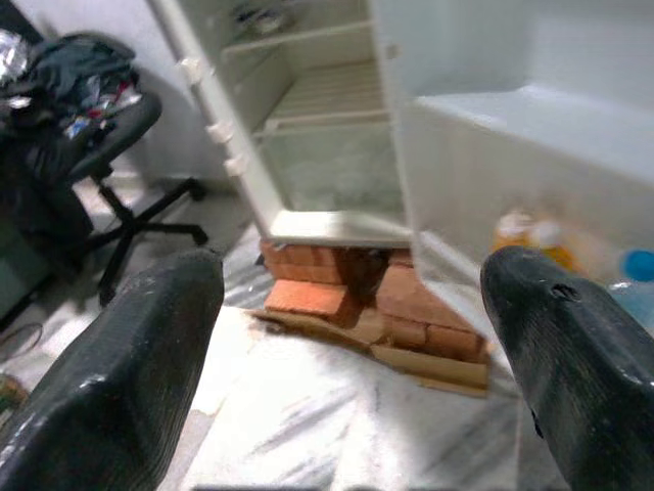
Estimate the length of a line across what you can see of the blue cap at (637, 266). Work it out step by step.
Physical span: about 2.7 cm
Endpoints: (637, 250), (637, 280)
Span in pixels = 280 - 250 = 30 px
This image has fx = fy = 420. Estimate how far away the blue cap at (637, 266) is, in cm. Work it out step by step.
Depth = focal length * physical span / span in pixels = 420 * 2.7 / 30 = 37.8 cm
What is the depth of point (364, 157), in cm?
86.3
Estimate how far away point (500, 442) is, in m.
0.788
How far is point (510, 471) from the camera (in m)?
0.751
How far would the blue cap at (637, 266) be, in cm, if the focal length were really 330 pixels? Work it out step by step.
Depth = focal length * physical span / span in pixels = 330 * 2.7 / 30 = 29.7 cm
